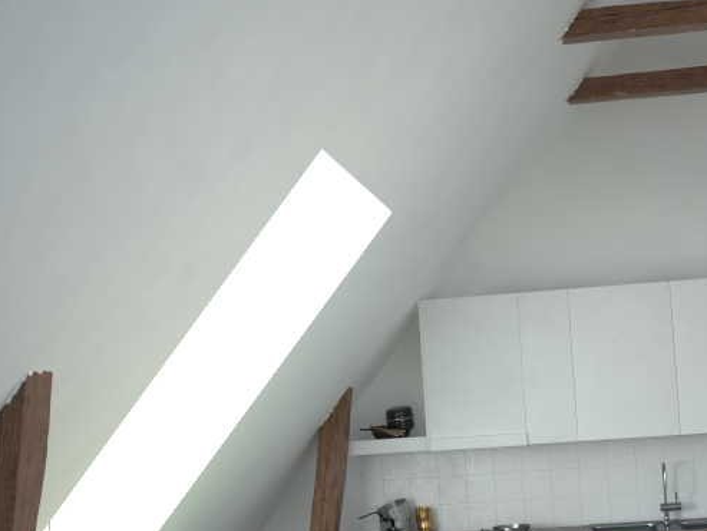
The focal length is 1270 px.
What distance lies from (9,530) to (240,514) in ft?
12.8

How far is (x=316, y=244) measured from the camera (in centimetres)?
573

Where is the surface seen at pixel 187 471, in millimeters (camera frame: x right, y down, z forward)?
(-746, 927, 5741)

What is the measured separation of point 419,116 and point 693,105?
11.3 ft

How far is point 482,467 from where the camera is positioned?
7.93m

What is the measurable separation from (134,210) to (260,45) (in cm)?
53

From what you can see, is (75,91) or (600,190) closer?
(75,91)

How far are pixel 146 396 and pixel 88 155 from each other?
304 cm

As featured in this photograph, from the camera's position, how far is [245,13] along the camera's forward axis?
314 cm

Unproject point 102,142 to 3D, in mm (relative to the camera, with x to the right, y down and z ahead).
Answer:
(-560, -272, 2933)

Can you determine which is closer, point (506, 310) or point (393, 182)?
point (393, 182)

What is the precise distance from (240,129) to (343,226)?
217cm

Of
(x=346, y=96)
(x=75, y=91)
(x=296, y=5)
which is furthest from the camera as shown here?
(x=346, y=96)

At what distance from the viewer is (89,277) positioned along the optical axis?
3.34 m

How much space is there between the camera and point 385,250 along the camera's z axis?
6049 millimetres

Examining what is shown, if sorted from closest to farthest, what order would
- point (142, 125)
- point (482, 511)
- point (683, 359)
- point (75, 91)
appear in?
point (75, 91), point (142, 125), point (683, 359), point (482, 511)

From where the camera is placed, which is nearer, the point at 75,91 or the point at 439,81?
the point at 75,91

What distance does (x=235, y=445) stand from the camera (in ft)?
19.6

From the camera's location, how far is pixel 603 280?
7.91 m

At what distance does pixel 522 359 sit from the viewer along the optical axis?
7.50 meters

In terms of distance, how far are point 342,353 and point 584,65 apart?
2.26 m

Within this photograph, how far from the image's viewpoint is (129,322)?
12.4 ft

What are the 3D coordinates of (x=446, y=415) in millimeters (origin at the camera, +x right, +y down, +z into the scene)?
(557, 896, 7548)
